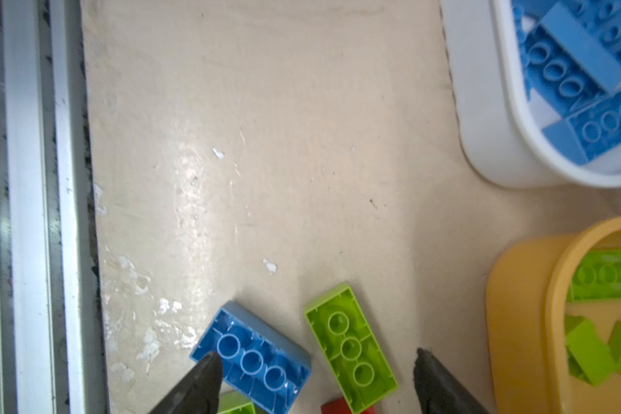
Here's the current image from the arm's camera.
- Cutting the photo along a vertical line between the upturned green brick located at (x=350, y=348) and the blue brick located at (x=251, y=363), which half, right or left, would the blue brick located at (x=251, y=363) end up in?
- left
- Held up as a printed transparency and seen from its printed side, which side of the upturned green brick located at (x=350, y=348) would the blue brick located at (x=251, y=363) be on, left or right?
- left
